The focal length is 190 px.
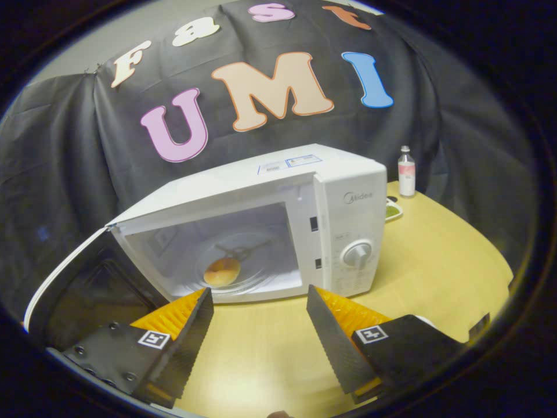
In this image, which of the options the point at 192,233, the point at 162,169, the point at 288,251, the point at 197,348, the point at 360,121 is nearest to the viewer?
the point at 197,348

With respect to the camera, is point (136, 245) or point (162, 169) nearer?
point (136, 245)

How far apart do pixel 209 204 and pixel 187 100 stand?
1.915 feet

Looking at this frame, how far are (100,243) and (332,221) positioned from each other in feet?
1.069

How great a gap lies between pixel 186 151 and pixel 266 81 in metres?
0.411

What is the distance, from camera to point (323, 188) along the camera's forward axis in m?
0.186

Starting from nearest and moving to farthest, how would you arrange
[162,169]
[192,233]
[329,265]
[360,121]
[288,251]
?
1. [329,265]
2. [288,251]
3. [192,233]
4. [360,121]
5. [162,169]

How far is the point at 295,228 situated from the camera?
244 millimetres

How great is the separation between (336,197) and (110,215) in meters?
1.019

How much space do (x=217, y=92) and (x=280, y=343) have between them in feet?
2.602

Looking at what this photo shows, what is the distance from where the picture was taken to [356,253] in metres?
0.217

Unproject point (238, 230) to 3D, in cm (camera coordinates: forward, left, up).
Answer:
(50.3, 11.0, -6.9)

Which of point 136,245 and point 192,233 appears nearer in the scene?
point 136,245

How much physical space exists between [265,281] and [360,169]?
264 mm

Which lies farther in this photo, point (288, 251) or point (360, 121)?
point (360, 121)

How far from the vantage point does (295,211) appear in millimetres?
231

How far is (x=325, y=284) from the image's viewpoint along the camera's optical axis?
28.4cm

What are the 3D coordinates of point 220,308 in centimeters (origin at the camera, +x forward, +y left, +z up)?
(31.6, 11.2, -23.2)

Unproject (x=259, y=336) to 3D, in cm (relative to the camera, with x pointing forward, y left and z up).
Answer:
(24.2, 2.4, -24.2)

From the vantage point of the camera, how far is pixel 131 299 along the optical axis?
0.200 metres

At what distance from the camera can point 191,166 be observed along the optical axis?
62.7 cm

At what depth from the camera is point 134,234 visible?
25.6 cm

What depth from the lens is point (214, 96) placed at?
1.673 ft
